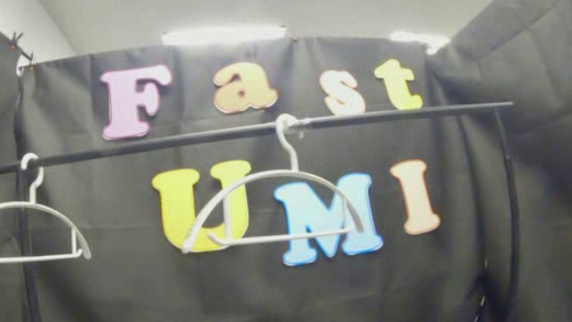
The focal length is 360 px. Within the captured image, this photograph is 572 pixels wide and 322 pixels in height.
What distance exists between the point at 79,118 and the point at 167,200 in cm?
50.0

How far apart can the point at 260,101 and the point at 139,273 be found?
0.752 metres

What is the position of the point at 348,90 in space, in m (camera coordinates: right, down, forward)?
(0.234, -0.274, 1.215)

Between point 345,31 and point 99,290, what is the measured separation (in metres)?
3.245

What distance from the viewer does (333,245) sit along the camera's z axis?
41.73 inches

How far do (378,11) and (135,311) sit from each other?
3.238 meters

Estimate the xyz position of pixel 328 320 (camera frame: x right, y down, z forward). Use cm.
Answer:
(16.9, 53.5, 98.0)

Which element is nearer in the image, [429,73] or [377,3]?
[429,73]

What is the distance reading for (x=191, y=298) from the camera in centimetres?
97.4

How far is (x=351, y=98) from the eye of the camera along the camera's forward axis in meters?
1.205

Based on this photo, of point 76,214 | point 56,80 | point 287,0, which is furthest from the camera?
point 287,0

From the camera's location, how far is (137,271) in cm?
98.7

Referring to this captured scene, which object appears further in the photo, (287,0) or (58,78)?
(287,0)

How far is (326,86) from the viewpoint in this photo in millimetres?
1216

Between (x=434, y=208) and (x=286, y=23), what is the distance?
2.623 m

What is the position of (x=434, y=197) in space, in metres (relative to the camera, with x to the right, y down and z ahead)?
(0.518, 0.124, 1.122)

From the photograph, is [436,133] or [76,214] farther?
[436,133]

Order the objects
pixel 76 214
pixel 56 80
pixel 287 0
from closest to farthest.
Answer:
pixel 76 214, pixel 56 80, pixel 287 0

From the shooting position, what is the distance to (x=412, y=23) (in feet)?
10.156

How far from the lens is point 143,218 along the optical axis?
1.050m

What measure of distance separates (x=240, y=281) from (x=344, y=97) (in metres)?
0.764

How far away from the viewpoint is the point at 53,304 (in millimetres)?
889

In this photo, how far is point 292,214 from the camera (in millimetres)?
1041
